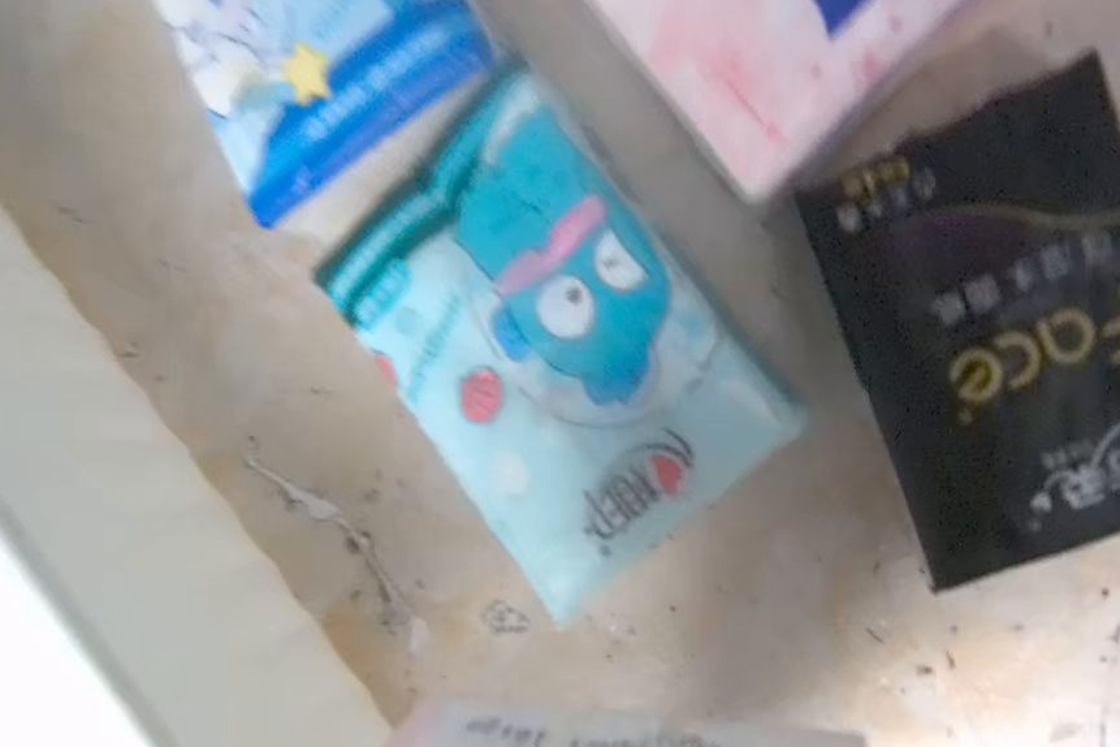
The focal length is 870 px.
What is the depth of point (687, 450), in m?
0.133
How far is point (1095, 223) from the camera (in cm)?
12.0
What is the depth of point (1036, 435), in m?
0.125
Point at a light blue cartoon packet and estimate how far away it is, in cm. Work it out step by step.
Pixel: (582, 388)
Endpoints: (412, 182), (682, 520)
Span in pixels = √((682 − 412)² + (520 − 182)²) = 433 px
Actual span ≈ 6.7 cm
Depth = focal length × actual span / span in pixels = 870 × 6.7 / 433 = 13.5 cm
